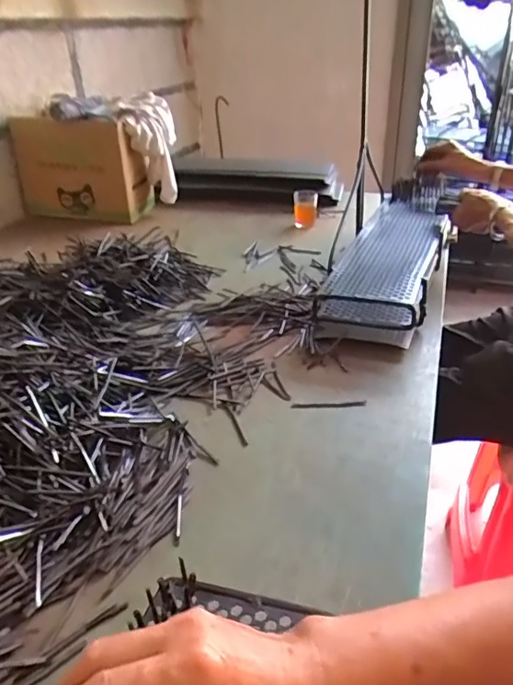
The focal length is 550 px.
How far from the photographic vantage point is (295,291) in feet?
3.397

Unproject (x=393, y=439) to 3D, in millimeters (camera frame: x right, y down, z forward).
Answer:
(162, 115, 644)

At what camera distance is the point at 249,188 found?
1487 millimetres

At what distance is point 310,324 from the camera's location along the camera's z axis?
882mm

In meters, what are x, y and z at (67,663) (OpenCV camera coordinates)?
(-0.150, 0.255, 0.437)

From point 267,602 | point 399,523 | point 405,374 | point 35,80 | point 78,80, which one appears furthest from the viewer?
point 78,80

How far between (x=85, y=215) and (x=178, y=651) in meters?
1.328

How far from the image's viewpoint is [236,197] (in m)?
1.498

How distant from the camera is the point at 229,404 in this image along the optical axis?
72.2cm

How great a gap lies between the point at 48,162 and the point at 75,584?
117.7 centimetres

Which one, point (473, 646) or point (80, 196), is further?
point (80, 196)

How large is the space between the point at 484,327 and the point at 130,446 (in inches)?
29.14

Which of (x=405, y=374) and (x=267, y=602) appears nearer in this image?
(x=267, y=602)

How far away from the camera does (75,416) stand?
0.641 meters

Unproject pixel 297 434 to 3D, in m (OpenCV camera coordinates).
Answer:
(0.049, 0.109, 0.652)

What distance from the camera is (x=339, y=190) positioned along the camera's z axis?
1521mm

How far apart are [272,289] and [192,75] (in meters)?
1.769

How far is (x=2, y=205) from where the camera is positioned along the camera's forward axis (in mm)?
1408

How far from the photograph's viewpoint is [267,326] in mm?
913

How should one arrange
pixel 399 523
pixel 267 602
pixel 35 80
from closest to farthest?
pixel 267 602, pixel 399 523, pixel 35 80

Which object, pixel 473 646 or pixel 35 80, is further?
pixel 35 80

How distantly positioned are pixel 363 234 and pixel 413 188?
1.040ft

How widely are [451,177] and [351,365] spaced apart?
65.7 cm
